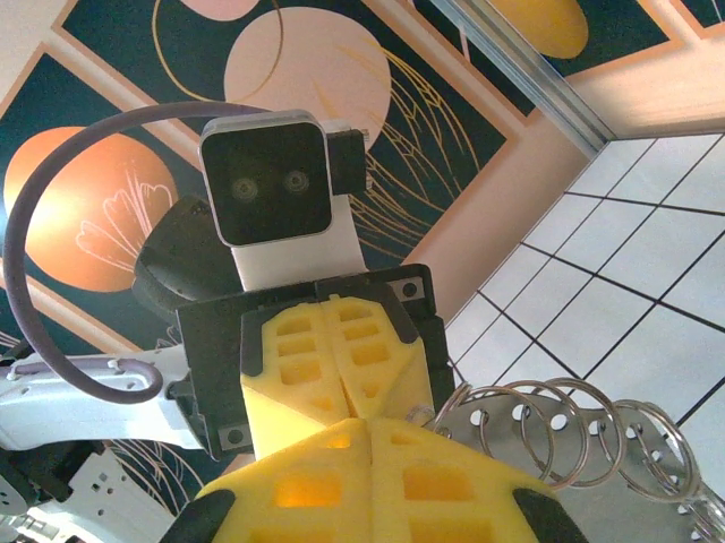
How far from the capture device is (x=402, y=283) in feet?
0.617

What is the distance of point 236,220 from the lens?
0.158 m

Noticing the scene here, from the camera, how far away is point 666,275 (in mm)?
419

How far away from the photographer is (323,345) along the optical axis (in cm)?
12.7

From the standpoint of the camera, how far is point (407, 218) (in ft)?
2.435

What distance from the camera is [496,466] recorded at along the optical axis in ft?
0.225

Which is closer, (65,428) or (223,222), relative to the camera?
(223,222)

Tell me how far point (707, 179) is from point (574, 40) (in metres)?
0.250

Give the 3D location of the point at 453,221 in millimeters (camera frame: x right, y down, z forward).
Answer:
(152, -92, 746)

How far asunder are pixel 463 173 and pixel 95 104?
574 millimetres

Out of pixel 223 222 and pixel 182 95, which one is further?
pixel 182 95

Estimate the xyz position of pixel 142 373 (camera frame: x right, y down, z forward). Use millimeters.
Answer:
(-151, 67, 306)

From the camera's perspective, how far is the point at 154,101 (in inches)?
26.27

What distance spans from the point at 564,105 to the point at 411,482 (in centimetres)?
75.3

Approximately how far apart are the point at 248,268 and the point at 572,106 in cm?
69.0

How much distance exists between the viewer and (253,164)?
15.1 cm

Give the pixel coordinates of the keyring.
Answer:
(532, 421)

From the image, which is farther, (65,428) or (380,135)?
(380,135)
